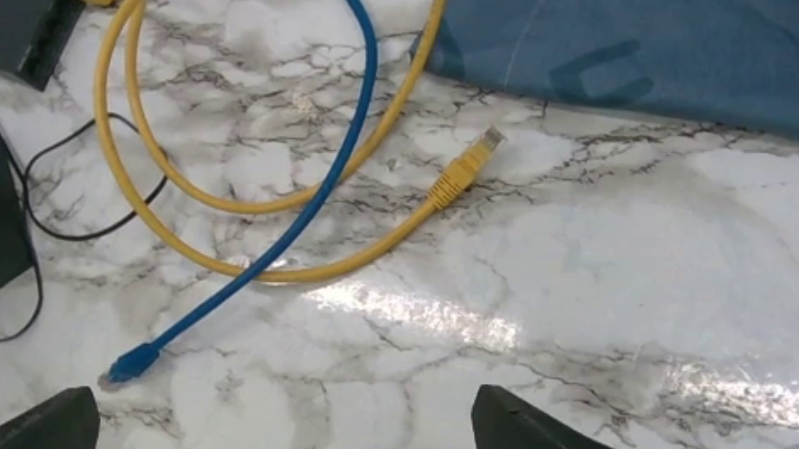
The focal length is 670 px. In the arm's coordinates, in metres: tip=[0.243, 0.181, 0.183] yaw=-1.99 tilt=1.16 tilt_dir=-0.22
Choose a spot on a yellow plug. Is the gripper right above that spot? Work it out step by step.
Yellow plug: pixel (461, 172)
Going straight down, the gripper lands at: (452, 438)
Error right in the picture ≈ 0.016 m
Error up in the picture ≈ 0.117 m
Picture right, in the arm's axes = (cos(yaw), sin(yaw)) = (cos(-1.99), sin(-1.99)) = (-0.407, -0.913)
Picture up, in the arm's axes = (-sin(yaw), cos(yaw)) = (0.913, -0.407)
Move = error right × picture right + error up × picture up = 0.016 × (-0.407, -0.913) + 0.117 × (0.913, -0.407) = (0.100, -0.062) m
Goal = tip + move = (0.243, 0.181) + (0.100, -0.062) = (0.343, 0.119) m
Length of the move = √(0.100² + (-0.062)²) = 0.118 m
Lined up (within 0.02 m)? 0.118 ≥ 0.02, so no
